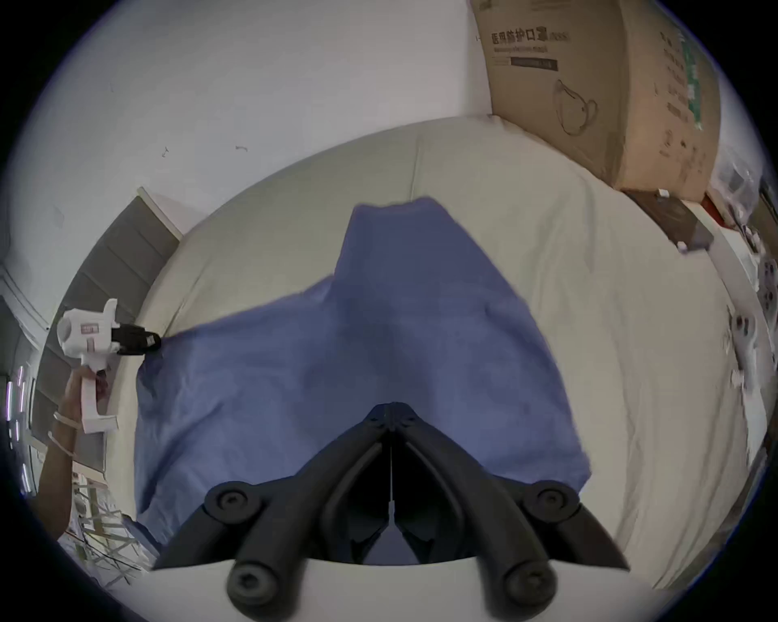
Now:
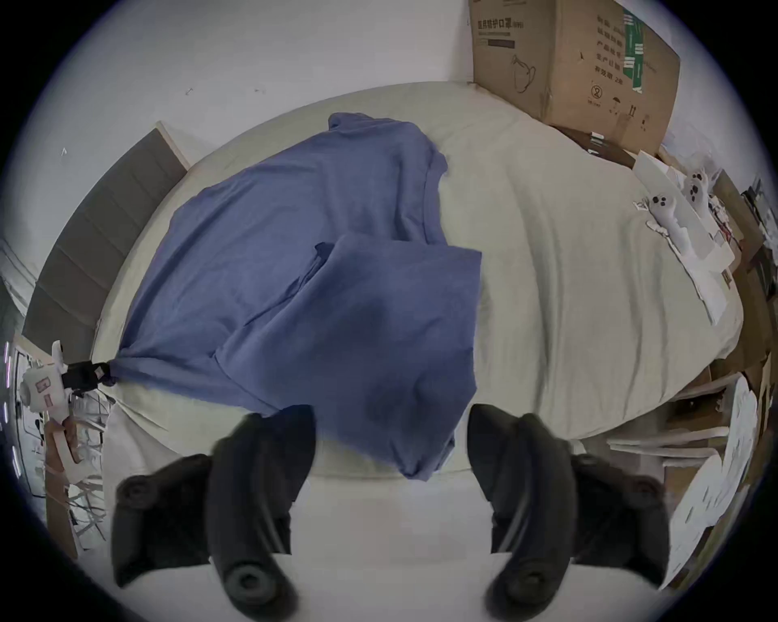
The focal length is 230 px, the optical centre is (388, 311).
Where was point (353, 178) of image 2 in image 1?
hidden
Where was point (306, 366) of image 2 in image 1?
out of view
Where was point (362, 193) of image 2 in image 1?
hidden
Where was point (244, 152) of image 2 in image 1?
[223, 245]
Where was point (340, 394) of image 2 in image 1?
out of view
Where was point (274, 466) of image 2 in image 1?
on the gripper
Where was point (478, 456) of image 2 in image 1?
on the gripper
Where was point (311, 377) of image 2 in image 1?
out of view
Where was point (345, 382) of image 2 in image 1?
out of view
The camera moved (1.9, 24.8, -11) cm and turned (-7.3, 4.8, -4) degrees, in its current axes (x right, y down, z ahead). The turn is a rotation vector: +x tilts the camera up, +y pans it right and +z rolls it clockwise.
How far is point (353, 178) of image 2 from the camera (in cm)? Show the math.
In image 1: hidden, so can't triangulate
Depth ~ 28.5 cm
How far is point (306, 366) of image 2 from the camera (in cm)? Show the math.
In image 1: out of view, so can't triangulate
Depth ~ 18.1 cm
